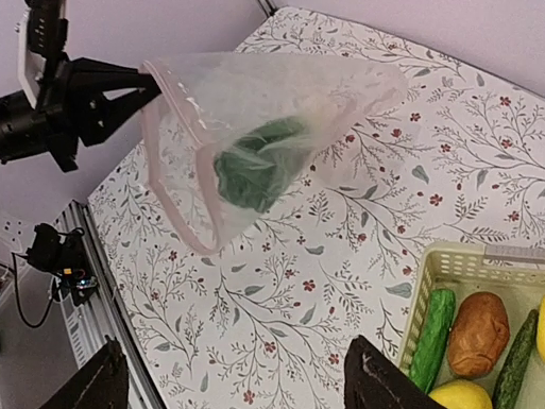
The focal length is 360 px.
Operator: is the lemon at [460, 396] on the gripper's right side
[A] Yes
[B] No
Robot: [A]
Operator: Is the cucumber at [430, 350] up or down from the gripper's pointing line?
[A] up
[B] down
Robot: [B]
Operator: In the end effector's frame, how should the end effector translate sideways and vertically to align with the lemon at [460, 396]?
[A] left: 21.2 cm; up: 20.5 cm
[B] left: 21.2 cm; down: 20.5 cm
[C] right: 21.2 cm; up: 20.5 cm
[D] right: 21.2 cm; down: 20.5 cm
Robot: [D]
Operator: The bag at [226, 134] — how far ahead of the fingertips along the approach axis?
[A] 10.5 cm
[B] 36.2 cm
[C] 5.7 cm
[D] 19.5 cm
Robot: [D]
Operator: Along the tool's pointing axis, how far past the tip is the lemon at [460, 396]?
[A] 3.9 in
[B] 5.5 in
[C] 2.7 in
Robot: [C]
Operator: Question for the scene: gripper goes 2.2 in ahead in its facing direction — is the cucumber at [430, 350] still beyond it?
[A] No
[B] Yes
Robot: [B]
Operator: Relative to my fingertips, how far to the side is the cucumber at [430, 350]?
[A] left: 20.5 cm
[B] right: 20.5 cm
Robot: [B]
